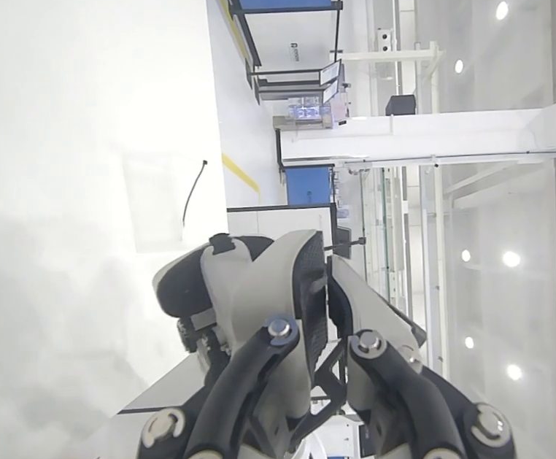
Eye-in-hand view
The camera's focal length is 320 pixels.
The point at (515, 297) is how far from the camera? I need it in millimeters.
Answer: The depth is 3152 millimeters.
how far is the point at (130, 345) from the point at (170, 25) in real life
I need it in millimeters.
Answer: approx 374 millimeters
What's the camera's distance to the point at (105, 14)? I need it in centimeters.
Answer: Around 30.7 centimeters.
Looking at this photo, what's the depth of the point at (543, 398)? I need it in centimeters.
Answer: Close to 282.4 centimeters.
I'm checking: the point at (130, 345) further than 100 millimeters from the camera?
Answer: yes
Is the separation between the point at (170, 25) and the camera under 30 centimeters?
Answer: no
